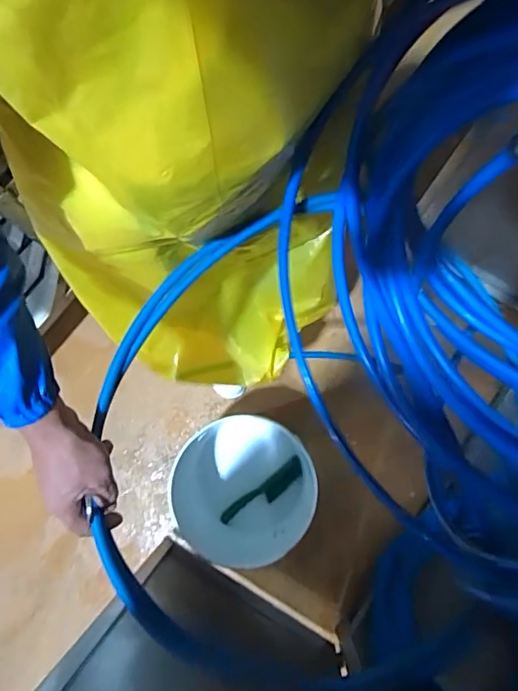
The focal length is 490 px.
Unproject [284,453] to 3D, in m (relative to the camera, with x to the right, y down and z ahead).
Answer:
(0.069, 0.280, 1.349)

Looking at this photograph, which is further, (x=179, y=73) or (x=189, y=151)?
(x=189, y=151)

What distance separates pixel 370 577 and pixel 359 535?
0.095 metres

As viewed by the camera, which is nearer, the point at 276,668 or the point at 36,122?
the point at 36,122

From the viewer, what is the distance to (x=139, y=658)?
109.6cm

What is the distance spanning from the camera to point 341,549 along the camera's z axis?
50.80 inches

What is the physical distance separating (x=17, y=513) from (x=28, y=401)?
104.3 centimetres

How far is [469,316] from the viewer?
49.0 cm

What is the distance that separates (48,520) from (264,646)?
62.1cm

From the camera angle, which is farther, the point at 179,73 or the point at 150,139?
the point at 150,139

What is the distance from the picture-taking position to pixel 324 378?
4.770 ft

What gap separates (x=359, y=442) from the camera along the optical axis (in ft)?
4.587

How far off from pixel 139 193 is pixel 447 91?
0.776 feet

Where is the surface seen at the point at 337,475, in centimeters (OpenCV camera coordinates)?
(20.9, 33.8, 135.0)

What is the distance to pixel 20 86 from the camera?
259mm

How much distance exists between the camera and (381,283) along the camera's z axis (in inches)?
19.34

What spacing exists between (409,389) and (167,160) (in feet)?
1.066

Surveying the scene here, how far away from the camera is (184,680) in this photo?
1095 millimetres

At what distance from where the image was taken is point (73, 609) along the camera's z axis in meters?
1.256

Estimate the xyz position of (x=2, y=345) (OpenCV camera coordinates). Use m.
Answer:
(-0.220, -0.002, 0.426)

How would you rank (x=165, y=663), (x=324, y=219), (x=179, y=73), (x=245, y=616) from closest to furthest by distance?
(x=179, y=73) → (x=324, y=219) → (x=165, y=663) → (x=245, y=616)

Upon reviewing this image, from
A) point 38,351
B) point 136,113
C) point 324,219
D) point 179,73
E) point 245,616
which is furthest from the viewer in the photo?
point 245,616

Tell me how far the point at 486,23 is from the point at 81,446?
1.586ft
